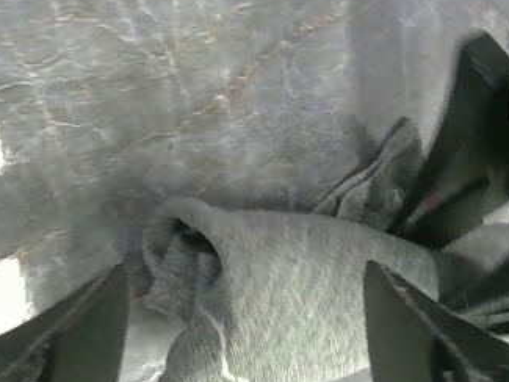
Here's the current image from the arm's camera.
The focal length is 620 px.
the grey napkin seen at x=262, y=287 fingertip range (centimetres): 4.4
